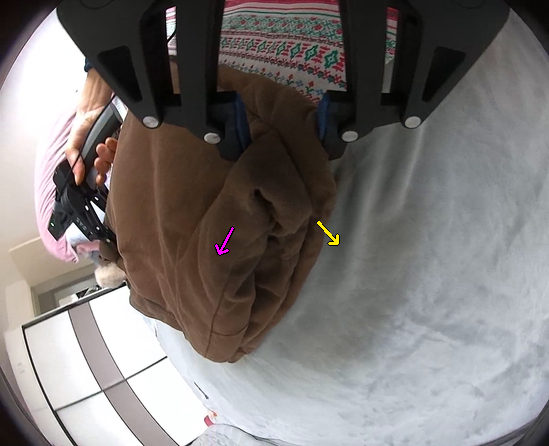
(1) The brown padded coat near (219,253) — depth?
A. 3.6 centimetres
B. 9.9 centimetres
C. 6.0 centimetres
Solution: B
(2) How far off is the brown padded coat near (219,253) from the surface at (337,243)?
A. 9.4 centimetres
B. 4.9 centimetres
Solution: A
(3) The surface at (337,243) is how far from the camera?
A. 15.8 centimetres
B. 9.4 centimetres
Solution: A
